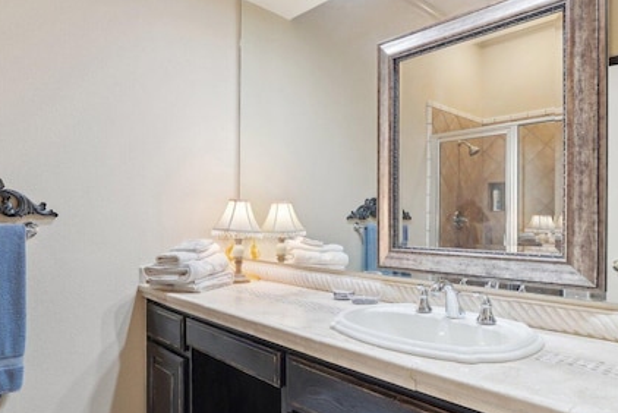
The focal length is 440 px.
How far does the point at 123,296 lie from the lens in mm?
2058

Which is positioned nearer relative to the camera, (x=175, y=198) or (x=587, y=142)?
(x=587, y=142)

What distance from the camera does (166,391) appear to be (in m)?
1.95

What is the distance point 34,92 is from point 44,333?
39.7 inches

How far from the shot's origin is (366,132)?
6.38 ft

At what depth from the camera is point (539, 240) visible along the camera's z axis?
1.45 m

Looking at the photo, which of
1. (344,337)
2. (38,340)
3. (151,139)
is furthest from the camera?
(151,139)

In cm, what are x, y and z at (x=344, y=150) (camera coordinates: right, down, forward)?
(16, -26, 206)

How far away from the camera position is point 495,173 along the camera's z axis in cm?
157

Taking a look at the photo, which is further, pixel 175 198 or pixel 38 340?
pixel 175 198

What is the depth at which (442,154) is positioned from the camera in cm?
172

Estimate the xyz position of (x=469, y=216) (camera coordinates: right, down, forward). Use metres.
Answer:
(0.57, 0.04, 1.63)

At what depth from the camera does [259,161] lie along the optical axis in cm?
247

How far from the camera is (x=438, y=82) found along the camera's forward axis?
5.68 feet

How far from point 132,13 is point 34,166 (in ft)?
2.84

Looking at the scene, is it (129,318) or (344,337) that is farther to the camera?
(129,318)

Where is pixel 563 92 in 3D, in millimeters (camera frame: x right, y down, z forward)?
(765, -342, 1407)

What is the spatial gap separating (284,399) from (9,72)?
1.65 m

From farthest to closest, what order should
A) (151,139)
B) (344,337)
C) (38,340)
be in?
(151,139) > (38,340) > (344,337)

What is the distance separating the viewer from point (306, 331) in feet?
4.30

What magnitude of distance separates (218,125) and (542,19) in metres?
1.57

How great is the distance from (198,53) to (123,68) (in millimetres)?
435

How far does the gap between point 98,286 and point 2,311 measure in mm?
408
